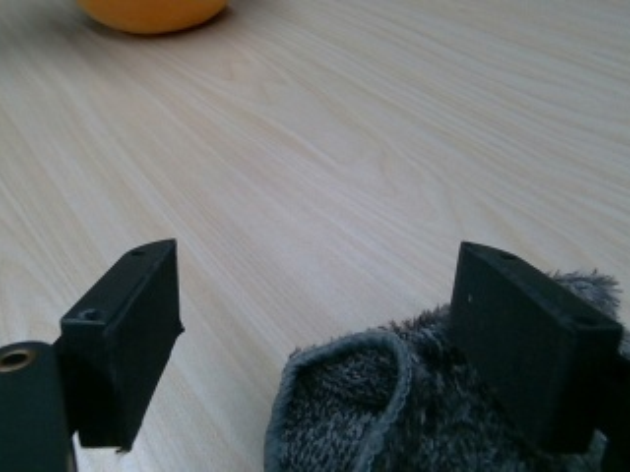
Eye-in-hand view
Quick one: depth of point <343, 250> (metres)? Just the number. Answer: 0.189
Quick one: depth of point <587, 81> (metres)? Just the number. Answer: 0.270
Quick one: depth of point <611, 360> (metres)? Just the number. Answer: 0.071
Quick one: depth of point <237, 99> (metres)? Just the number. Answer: 0.266
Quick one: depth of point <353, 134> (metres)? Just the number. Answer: 0.241
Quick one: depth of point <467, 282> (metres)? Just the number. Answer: 0.096
